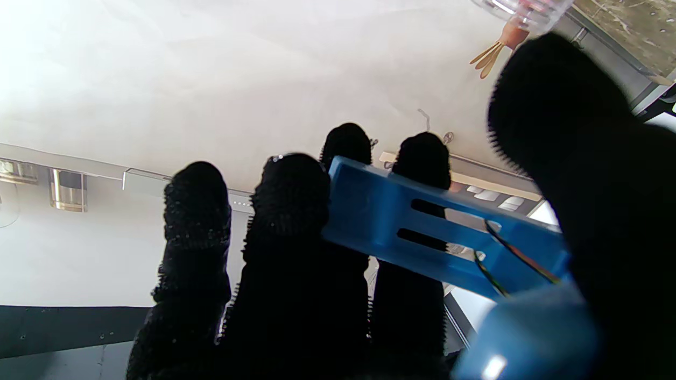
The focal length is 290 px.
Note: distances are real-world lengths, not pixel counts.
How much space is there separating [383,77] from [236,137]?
349 millimetres

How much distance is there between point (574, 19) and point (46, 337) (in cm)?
296.3

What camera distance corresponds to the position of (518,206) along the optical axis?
97.7cm

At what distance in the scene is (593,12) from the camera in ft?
1.665

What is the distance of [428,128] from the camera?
76.0 centimetres

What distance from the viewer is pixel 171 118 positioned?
581mm

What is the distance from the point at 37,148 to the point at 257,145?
1.394ft

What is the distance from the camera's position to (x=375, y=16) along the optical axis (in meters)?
0.572

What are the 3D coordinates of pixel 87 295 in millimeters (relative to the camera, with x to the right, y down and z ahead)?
(-698, 294, 782)

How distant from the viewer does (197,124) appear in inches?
23.69

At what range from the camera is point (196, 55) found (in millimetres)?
528

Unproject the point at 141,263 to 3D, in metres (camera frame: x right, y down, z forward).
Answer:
(-0.528, 0.198, 0.767)

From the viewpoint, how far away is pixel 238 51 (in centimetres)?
54.5

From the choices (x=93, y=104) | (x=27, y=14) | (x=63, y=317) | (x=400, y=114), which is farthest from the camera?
(x=63, y=317)

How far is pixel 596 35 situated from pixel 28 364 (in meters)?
2.899

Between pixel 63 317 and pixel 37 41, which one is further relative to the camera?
pixel 63 317

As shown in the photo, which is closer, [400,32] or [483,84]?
[400,32]

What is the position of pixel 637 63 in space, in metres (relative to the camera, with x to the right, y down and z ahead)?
(0.758, -0.321, 0.760)

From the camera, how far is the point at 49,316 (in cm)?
190.4

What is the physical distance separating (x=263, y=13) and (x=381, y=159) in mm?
420

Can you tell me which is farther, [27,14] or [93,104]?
[93,104]

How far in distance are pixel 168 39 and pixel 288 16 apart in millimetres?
215

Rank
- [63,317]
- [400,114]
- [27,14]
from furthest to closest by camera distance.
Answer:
[63,317] > [400,114] > [27,14]
